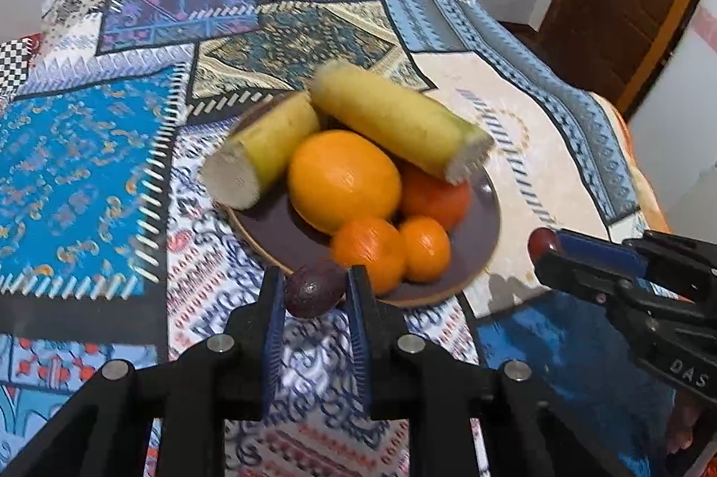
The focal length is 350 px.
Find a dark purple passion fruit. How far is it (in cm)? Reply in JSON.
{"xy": [315, 289], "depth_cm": 11.4}
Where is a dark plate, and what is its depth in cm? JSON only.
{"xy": [480, 231], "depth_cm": 21.5}
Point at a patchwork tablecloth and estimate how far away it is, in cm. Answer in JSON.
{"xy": [60, 191], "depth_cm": 19.9}
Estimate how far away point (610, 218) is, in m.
0.236
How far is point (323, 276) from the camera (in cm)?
11.8
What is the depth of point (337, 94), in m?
0.205
